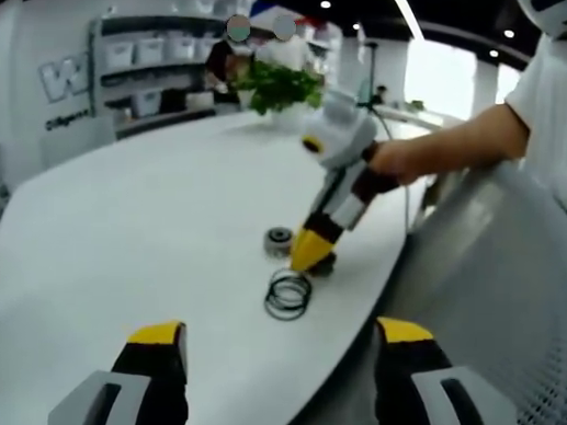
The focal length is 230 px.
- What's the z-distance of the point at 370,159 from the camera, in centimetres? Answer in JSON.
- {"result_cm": 23.1}
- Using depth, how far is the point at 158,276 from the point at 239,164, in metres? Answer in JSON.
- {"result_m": 0.384}
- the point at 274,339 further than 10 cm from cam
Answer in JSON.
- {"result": true}
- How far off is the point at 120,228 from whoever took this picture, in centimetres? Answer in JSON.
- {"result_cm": 32.7}
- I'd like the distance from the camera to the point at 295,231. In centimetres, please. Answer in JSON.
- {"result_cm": 34.7}
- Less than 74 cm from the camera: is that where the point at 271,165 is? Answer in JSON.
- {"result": true}
